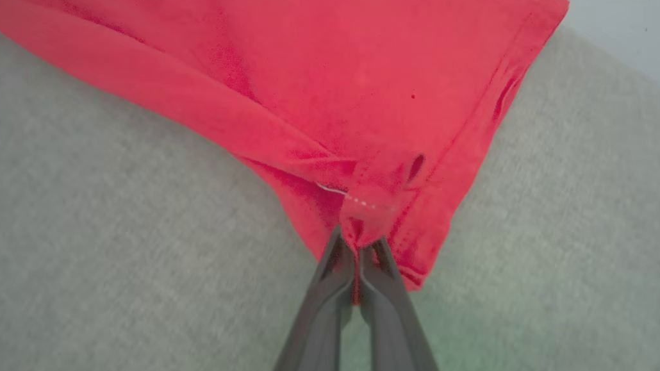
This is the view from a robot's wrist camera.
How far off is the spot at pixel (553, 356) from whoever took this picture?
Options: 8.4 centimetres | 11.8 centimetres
11.8 centimetres

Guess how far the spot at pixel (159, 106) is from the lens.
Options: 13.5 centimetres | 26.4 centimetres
13.5 centimetres

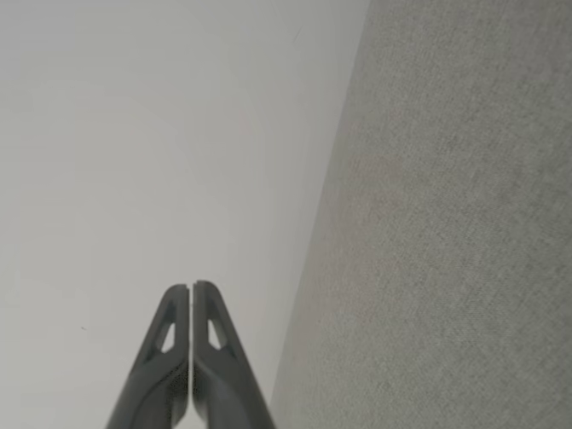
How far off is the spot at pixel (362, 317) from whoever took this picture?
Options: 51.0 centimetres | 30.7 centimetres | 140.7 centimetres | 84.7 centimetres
30.7 centimetres

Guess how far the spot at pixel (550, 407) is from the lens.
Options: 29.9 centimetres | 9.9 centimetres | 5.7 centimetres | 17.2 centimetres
17.2 centimetres

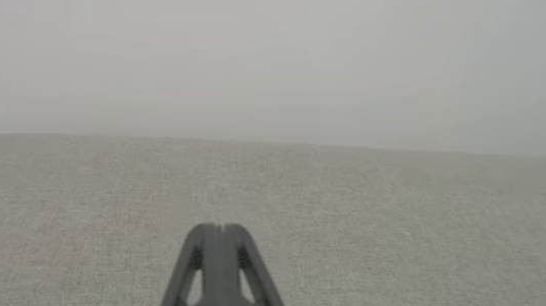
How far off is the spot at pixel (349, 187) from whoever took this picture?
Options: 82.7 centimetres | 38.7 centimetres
38.7 centimetres

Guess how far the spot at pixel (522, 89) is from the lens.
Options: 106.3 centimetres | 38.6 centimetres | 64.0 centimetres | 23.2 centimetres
64.0 centimetres

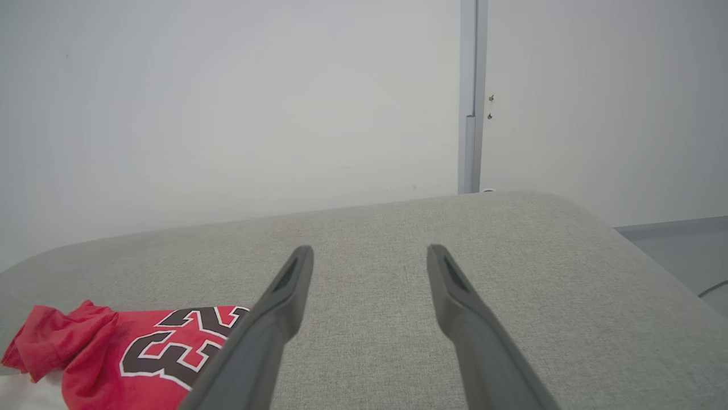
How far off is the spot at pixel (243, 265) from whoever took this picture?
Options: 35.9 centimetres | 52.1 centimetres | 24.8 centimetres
35.9 centimetres

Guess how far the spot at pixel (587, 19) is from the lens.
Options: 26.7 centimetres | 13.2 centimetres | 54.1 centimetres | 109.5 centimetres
54.1 centimetres

